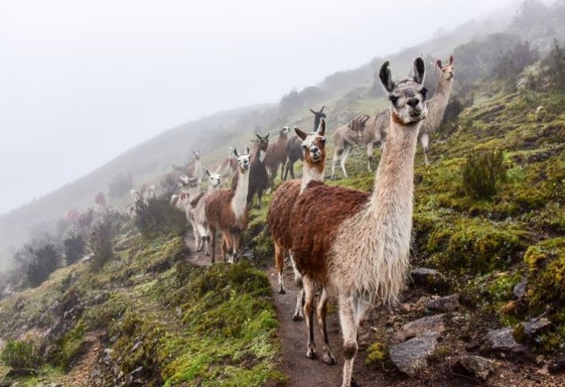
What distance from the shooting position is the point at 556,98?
11125 millimetres

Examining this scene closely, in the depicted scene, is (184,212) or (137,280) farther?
(184,212)

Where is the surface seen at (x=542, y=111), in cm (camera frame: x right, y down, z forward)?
(707, -222, 1070)

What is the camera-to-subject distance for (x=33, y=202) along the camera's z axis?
63.8 metres

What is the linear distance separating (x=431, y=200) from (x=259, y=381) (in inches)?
188

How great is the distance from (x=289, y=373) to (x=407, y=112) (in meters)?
3.41

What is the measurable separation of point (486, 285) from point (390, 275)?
5.82 ft

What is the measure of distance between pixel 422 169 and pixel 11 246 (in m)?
48.3

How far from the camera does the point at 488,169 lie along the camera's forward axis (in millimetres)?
6969

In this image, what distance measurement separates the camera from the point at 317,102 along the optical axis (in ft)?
157

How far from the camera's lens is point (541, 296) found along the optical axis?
4078 mm

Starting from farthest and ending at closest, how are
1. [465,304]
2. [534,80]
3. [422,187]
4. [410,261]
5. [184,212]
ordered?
[184,212]
[534,80]
[422,187]
[410,261]
[465,304]

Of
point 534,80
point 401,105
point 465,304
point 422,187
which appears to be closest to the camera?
point 401,105

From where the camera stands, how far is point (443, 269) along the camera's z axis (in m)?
5.70

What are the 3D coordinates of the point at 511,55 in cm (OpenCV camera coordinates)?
(1225, -737, 2097)

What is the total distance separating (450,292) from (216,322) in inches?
160

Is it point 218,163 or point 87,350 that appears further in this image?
point 218,163

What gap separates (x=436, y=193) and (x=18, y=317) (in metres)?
15.2

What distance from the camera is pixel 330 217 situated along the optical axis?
15.0 feet

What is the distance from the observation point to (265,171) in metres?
13.1

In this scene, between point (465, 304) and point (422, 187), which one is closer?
point (465, 304)

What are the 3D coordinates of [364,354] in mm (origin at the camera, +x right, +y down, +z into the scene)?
(1051, 2068, 5059)

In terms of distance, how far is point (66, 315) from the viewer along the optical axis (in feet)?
37.8
